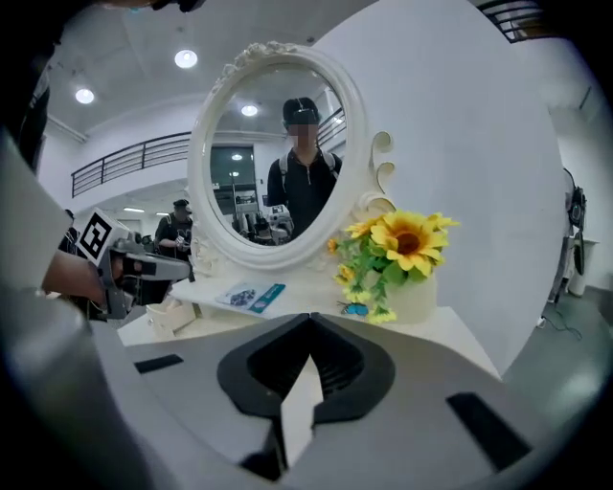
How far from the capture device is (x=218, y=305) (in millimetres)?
290

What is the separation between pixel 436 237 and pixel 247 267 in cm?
40.5

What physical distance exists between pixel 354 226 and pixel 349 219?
2.1cm

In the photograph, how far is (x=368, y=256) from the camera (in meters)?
0.186

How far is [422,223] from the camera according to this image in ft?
0.490

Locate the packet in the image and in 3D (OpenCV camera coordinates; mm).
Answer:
[251, 298], at (-135, 124, 307)

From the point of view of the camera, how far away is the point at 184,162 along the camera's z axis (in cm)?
257.3

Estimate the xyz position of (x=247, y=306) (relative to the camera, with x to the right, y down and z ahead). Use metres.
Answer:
(-0.132, 0.131, 0.276)

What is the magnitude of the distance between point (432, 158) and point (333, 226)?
0.796 ft

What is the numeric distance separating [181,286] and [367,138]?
2.181 feet

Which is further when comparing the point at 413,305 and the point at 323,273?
the point at 323,273

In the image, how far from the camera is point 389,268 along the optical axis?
151mm

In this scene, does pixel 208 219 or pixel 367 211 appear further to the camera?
pixel 208 219

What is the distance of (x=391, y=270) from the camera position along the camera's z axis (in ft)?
0.494

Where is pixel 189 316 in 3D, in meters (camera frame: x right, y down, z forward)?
(-0.364, 0.217, 0.333)

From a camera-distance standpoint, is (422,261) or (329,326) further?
(422,261)

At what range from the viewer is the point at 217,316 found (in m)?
0.374

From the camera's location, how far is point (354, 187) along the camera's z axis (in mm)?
263
